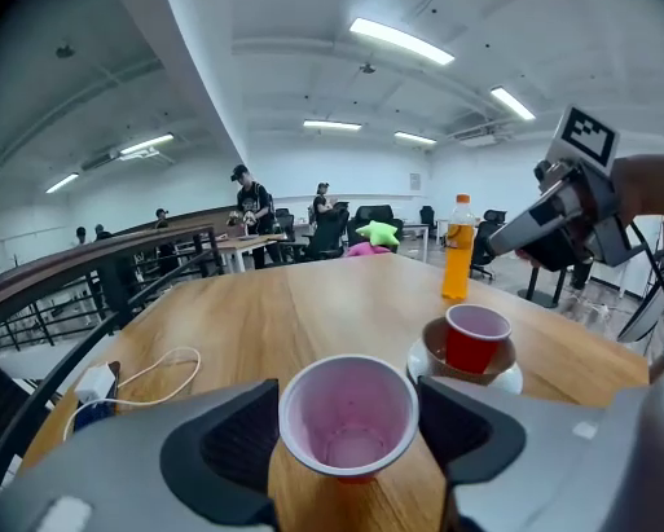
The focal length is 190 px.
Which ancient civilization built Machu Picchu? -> Machu Picchu was built by the Inca civilization.
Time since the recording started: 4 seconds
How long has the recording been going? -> The recording has been going for 4 seconds.
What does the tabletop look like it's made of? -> Light brown wood
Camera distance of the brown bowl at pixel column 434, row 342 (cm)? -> 24
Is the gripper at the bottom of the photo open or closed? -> It is partly open, with its jaws closed around a cup.
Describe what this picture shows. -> A gripper holds a paper or plastic cup above a wooden table with another cup in a brown bowl, an orange bottle and a white cable, while people work in a large white room behind it.
